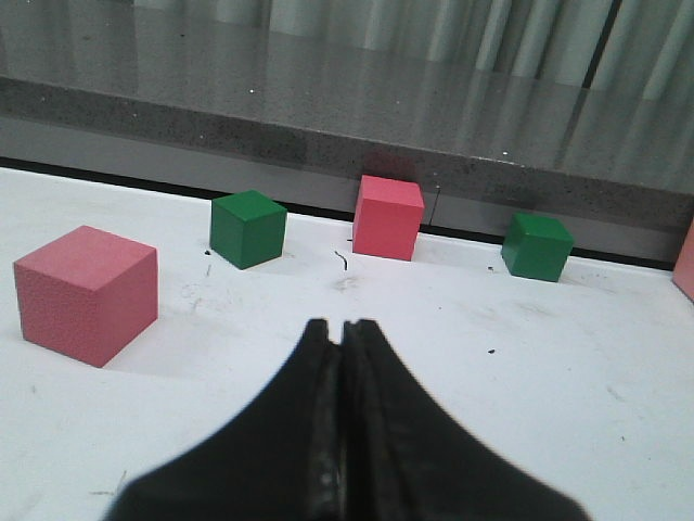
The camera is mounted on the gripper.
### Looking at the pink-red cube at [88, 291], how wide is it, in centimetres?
9.6 centimetres wide.

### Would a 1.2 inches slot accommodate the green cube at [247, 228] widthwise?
no

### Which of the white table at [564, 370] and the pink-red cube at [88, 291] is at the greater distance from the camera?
Farther: the white table

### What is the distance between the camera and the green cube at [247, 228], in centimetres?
The depth is 44.5 centimetres.

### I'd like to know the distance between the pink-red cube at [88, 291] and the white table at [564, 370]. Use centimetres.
About 34.1 centimetres, straight-line.

